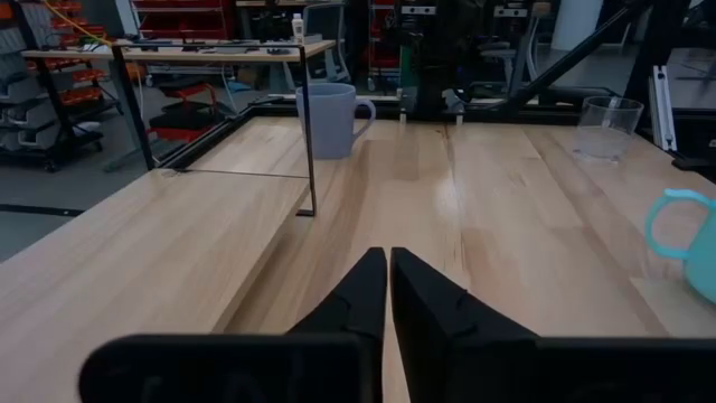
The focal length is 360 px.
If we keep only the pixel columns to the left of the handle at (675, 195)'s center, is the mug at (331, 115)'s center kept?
yes

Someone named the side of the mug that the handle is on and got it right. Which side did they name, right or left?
right

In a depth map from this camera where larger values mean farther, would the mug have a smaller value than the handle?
no

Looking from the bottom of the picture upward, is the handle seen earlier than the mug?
yes

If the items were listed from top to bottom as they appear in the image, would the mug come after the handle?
no

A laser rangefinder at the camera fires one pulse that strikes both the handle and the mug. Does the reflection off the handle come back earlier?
yes

